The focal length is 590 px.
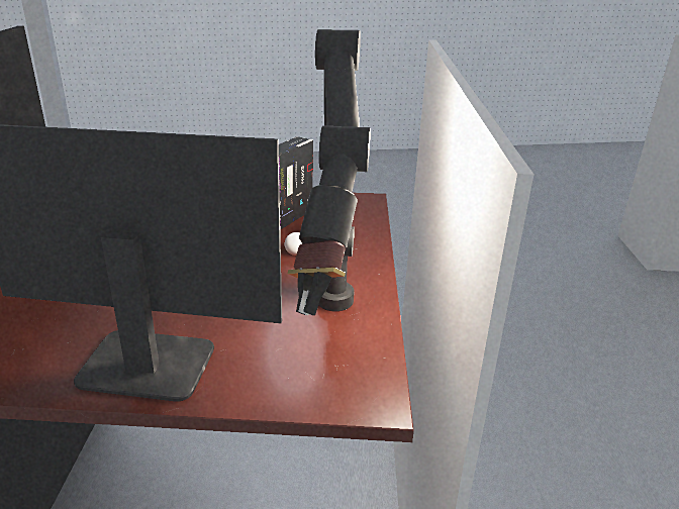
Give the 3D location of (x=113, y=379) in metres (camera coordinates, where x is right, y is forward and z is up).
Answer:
(-0.400, 1.025, -0.221)

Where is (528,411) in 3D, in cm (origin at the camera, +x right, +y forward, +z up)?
(73.6, 236.1, -61.2)

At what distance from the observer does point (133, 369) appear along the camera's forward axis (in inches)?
41.13

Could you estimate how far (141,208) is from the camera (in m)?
0.915

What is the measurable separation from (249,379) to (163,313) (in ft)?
0.939

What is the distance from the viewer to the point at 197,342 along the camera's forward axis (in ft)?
3.693

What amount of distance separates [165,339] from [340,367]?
34.3 centimetres

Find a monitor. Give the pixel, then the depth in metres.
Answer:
[132, 236], 0.923 metres

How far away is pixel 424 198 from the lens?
157.8 cm

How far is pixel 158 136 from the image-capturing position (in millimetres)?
854

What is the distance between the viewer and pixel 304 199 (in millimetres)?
1646

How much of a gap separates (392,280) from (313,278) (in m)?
0.626

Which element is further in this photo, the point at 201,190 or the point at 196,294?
the point at 196,294

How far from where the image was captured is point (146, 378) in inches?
40.60

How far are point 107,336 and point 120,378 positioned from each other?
13.5 centimetres

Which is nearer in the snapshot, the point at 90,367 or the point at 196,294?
the point at 196,294

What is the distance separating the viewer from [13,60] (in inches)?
61.56

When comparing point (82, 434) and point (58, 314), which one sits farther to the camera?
point (82, 434)
